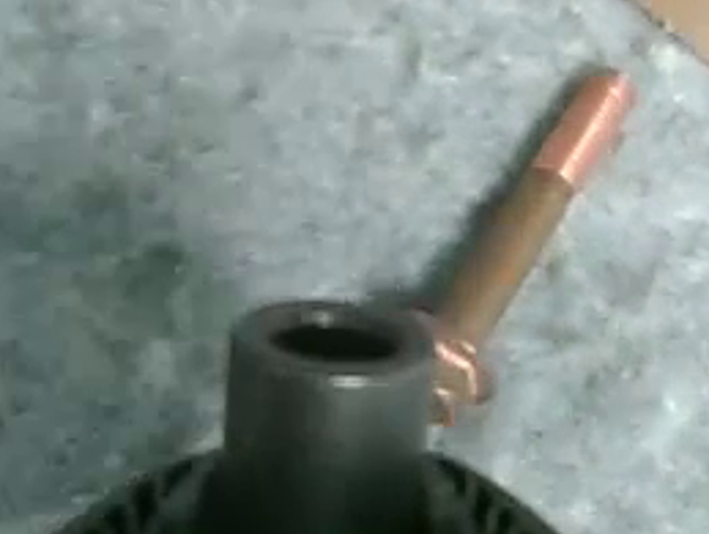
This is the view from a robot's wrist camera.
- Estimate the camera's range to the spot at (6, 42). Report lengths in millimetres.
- roughly 205 millimetres
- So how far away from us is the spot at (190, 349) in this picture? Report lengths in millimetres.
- roughly 193 millimetres
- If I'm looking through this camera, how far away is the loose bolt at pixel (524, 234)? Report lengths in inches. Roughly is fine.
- roughly 8 inches
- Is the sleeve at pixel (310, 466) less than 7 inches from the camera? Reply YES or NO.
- YES
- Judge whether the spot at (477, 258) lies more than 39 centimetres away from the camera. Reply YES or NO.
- NO
